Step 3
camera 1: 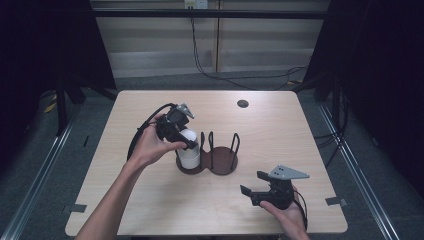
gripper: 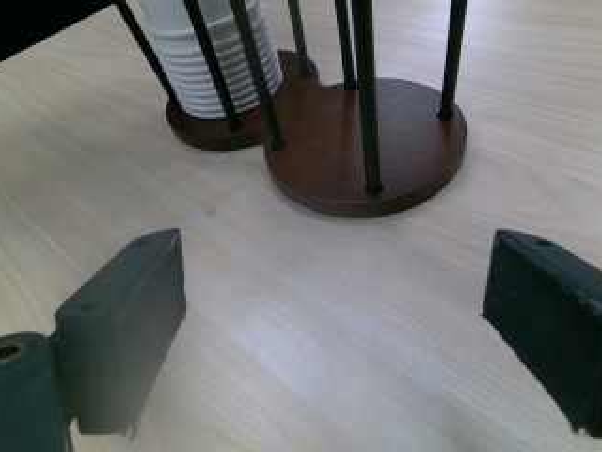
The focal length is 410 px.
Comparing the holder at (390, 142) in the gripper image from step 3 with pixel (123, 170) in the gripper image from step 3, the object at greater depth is pixel (123, 170) in the gripper image from step 3.
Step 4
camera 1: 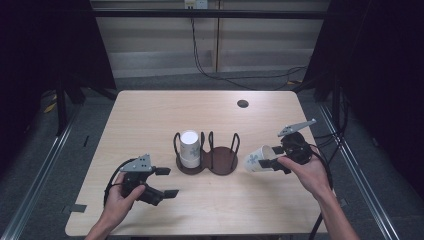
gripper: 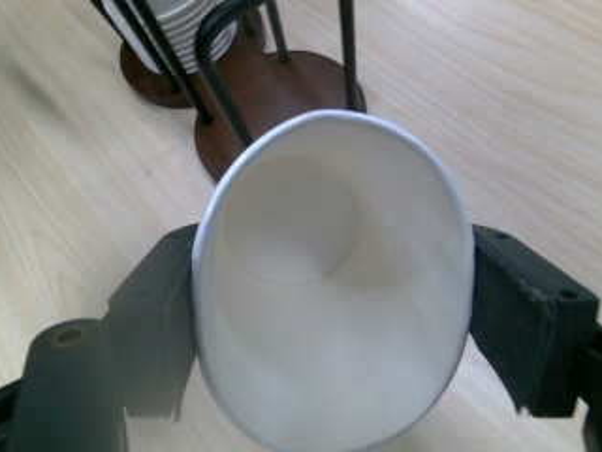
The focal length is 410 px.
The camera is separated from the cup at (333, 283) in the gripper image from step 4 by 159 mm.
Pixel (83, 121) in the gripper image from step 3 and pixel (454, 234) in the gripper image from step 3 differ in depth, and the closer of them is pixel (454, 234) in the gripper image from step 3.
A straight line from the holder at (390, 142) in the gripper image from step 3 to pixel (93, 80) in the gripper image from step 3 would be 294 mm long.
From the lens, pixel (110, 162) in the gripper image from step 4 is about 272 mm away.
